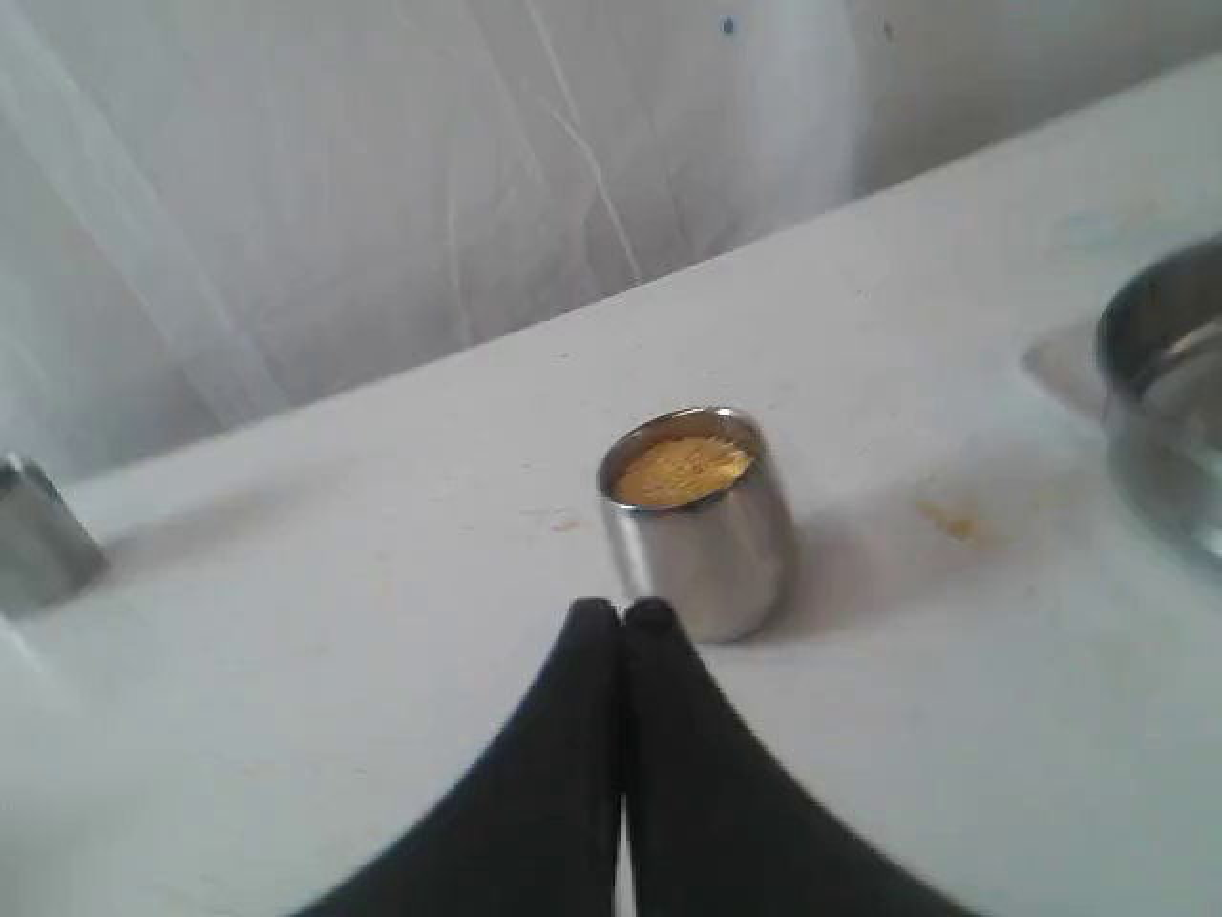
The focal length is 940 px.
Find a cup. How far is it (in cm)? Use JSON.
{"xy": [697, 524], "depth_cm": 33.0}
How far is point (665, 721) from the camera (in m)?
0.086
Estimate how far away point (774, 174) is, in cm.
76.2
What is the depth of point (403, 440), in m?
0.647
